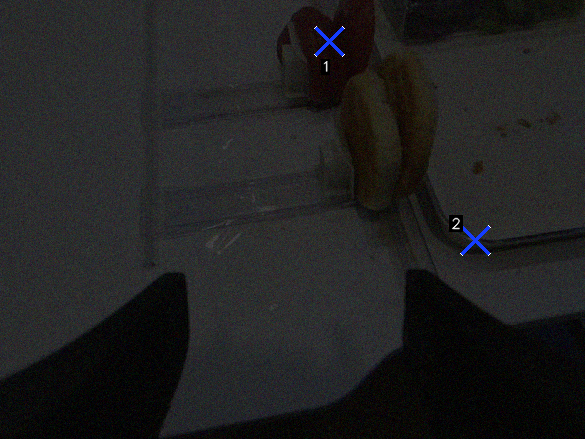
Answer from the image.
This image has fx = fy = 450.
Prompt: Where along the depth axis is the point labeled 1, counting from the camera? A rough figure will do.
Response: 338 millimetres

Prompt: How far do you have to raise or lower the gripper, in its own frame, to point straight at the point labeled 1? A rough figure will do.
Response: up: 57 millimetres

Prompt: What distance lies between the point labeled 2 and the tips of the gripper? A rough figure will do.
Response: 205 millimetres

